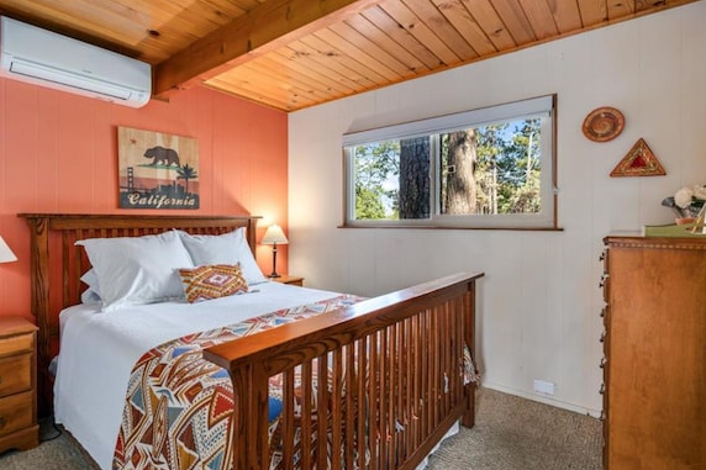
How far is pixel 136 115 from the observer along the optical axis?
8.87 feet

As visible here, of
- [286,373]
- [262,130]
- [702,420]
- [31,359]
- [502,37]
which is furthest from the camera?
[262,130]

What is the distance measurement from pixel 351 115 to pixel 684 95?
87.0 inches

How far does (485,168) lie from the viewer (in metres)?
2.72

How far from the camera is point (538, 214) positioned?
97.7 inches

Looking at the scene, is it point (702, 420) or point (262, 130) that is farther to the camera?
point (262, 130)

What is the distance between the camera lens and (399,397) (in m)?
1.56

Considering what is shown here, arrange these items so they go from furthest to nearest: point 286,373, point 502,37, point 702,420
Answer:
1. point 502,37
2. point 702,420
3. point 286,373

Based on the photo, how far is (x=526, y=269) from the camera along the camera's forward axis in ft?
8.12

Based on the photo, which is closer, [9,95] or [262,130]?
[9,95]

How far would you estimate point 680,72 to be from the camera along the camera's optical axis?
1.99 m

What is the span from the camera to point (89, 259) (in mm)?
2303

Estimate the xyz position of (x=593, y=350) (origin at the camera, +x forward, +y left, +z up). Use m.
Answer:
(2.28, -1.39, -0.67)

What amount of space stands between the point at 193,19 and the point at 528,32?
1936 millimetres

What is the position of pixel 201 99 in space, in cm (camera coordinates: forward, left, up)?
(310, 124, 111)

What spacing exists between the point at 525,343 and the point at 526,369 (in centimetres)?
17

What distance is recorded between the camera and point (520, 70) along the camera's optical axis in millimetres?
2470

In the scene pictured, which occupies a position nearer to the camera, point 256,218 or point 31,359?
point 31,359

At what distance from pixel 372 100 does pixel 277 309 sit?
6.38ft

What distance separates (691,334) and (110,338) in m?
2.26

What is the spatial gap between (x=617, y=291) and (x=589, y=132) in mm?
1199

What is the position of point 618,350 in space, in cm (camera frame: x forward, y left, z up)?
(144, -98, -42)

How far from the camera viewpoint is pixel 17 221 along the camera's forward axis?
2.21 metres
